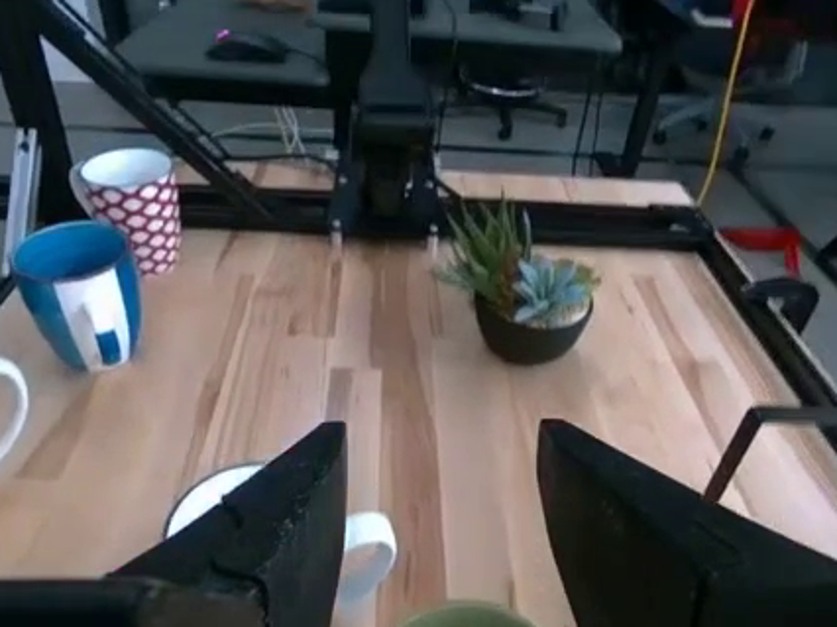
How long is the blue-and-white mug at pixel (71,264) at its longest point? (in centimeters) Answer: 11.9
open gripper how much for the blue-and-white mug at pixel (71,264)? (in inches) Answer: 3.1
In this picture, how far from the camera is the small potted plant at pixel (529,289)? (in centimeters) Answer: 50.2
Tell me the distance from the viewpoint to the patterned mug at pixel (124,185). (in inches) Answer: 22.2
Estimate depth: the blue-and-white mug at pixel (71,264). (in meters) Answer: 0.507
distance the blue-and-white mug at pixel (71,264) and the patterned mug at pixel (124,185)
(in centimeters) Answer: 9.8
